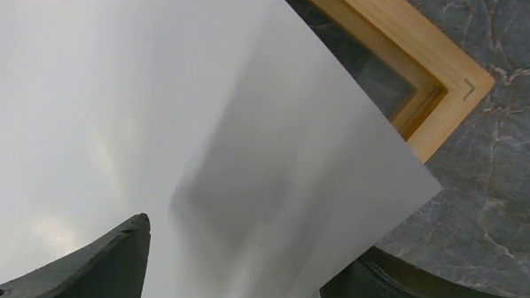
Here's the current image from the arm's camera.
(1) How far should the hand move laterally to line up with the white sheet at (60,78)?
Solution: left by 7.9 cm
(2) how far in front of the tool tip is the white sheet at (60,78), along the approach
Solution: approximately 6.6 cm
